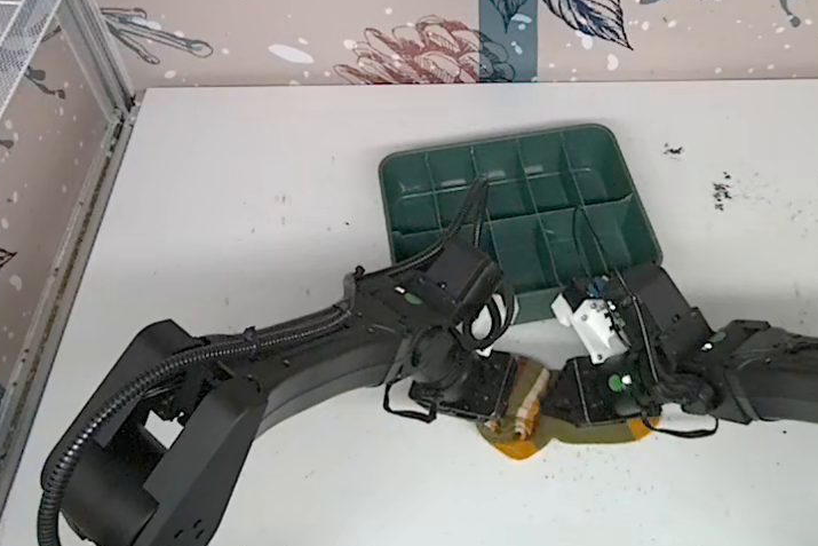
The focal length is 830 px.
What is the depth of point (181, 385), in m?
0.517
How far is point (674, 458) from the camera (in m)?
0.883
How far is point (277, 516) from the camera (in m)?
0.836
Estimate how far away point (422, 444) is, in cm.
88.8
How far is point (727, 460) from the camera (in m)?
0.879
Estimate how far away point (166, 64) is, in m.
1.228
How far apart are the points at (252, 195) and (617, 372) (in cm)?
55.6
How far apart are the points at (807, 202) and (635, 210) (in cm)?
26.3
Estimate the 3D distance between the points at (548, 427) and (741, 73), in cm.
64.7
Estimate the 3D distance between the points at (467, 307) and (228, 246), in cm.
44.0
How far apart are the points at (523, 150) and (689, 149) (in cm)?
25.5
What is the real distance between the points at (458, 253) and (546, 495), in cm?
30.2
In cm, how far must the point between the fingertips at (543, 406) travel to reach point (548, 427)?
2.4
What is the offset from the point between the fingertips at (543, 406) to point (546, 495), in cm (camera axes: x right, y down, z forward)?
0.0, 8.3, -3.0
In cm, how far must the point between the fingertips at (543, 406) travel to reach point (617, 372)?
13.3
